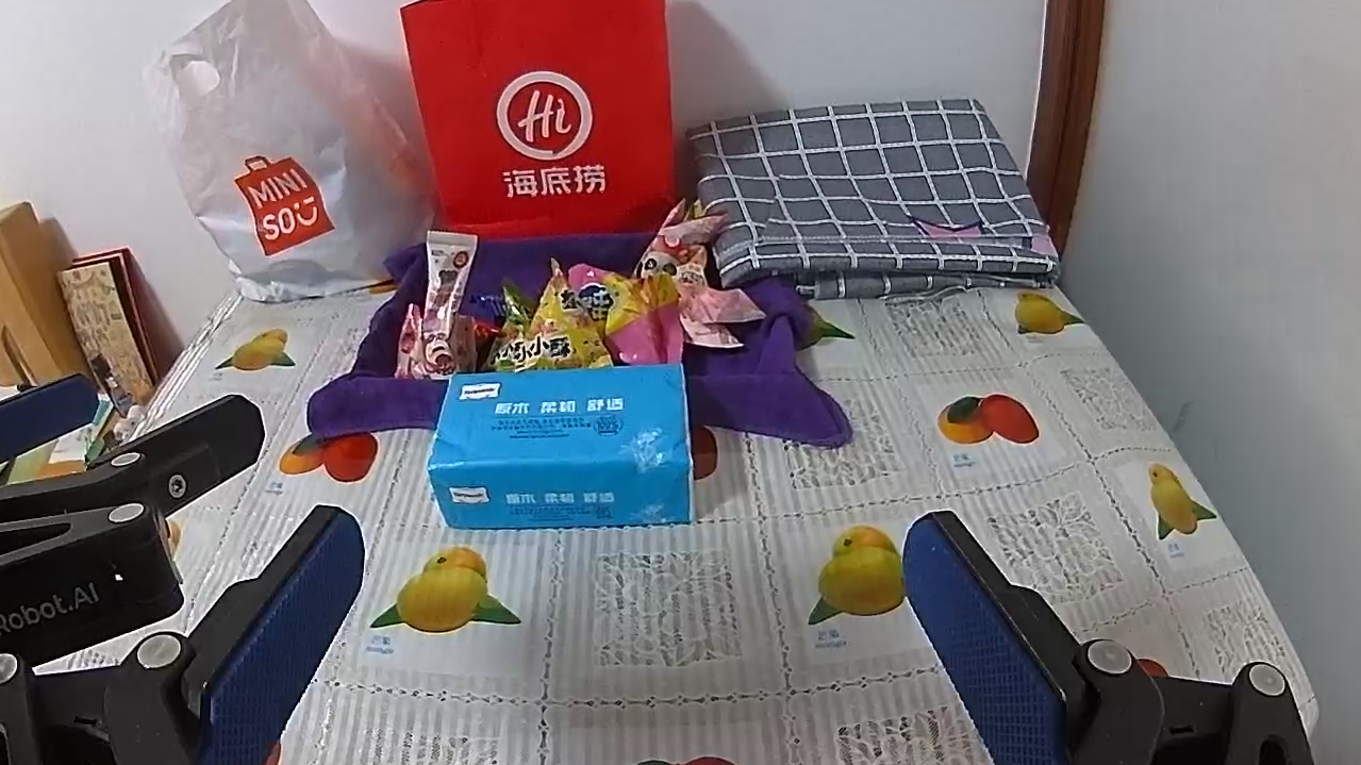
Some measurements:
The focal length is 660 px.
The red paper bag at (542, 81) is the goal: which vertical direction on screen gets the purple towel at (748, 388) there? -> up
Is the blue tissue box at (595, 446) wider than a width of 66 millimetres? -> yes
Is the red paper bag at (542, 81) positioned on the right or on the left of the purple towel at (748, 388), as seen in the image? -> left
In camera terms, the target is the purple towel at (748, 388): what left/right, up/down and forward/back move should the blue tissue box at (595, 446) make to get there? -> right 99 millimetres, up 26 millimetres and forward 68 millimetres
Taking the blue tissue box at (595, 446) as the reference, is the red paper bag at (542, 81) closer or farther from the camera's point of view? -> farther
